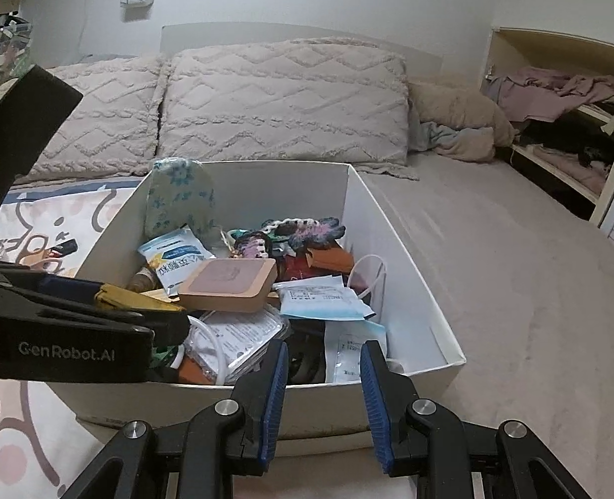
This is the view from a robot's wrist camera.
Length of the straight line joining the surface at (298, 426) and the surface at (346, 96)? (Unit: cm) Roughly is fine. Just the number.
77
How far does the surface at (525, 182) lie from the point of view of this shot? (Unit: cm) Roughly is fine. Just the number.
87
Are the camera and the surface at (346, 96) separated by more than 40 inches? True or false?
false
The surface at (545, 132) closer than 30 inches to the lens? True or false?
false
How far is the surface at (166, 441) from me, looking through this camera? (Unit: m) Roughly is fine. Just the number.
0.07
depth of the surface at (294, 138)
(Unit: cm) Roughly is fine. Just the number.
72
